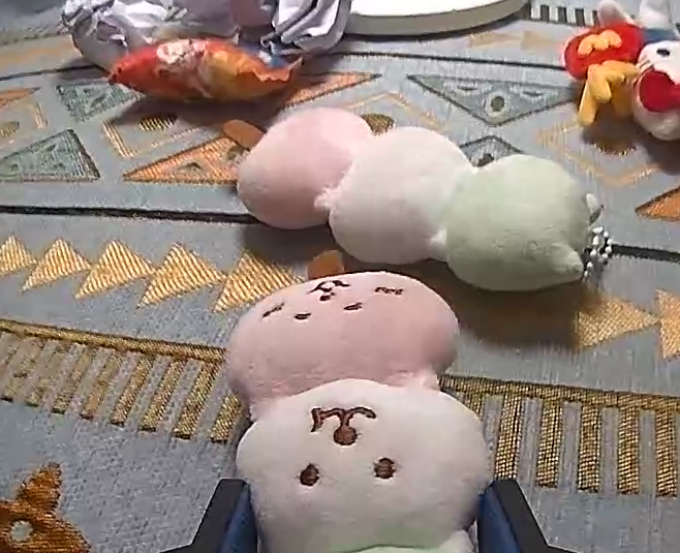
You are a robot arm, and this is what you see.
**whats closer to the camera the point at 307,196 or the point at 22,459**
The point at 22,459.

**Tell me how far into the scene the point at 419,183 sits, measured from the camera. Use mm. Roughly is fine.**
~185 mm.

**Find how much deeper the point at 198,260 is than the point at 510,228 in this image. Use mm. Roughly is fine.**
~42 mm.

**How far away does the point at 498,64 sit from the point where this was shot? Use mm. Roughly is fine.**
~288 mm.

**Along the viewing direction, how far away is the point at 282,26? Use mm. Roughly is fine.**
~273 mm.

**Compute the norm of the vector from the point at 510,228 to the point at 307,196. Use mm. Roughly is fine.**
~63 mm.

